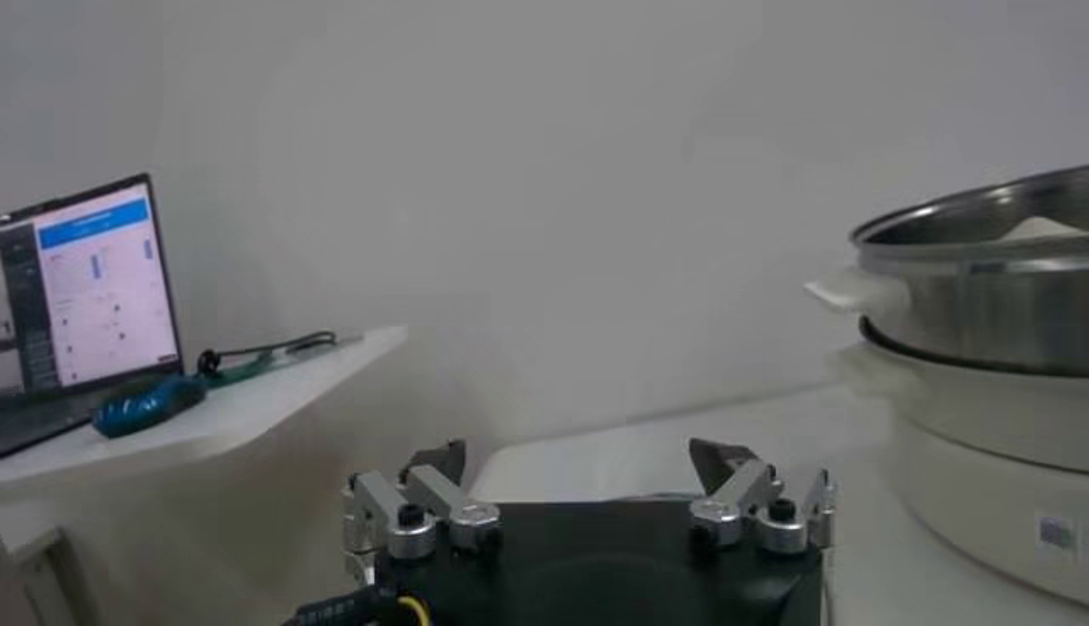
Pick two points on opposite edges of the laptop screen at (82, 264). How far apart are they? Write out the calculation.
Physical size ≈ 23.5 cm
Endpoints: (70, 197), (104, 379)
Size in the image = √((104 - 70)² + (379 - 197)²) = 185 px
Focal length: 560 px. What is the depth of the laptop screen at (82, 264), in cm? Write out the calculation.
Depth = focal length · physical size / size in the image = 560 · 23.5 / 185 = 71.1 cm
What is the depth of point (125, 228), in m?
0.684
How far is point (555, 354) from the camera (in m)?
0.770
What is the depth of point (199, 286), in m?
0.843
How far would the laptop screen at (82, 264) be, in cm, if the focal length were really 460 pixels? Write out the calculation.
Depth = focal length · physical size / size in the image = 460 · 23.5 / 185 = 58.4 cm
